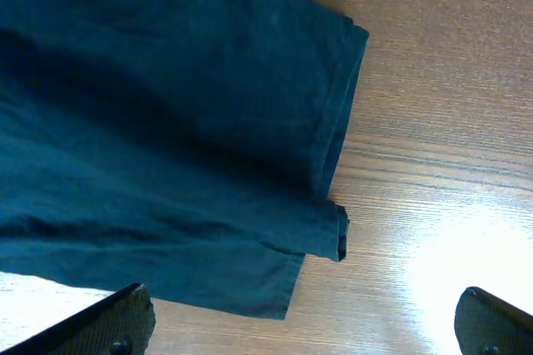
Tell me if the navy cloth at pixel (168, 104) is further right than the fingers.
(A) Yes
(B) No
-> (B)
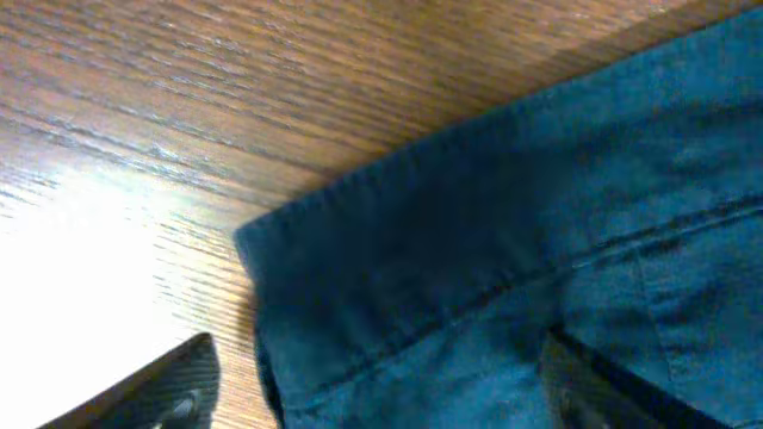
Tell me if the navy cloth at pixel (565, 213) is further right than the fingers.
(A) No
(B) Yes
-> (B)
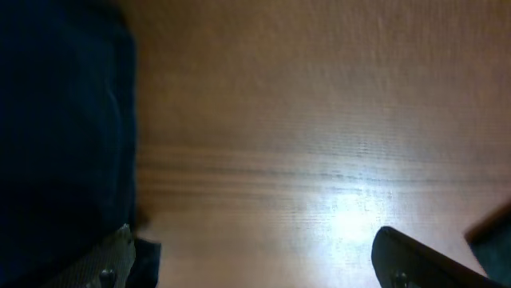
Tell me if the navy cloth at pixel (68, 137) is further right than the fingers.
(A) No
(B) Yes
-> (A)
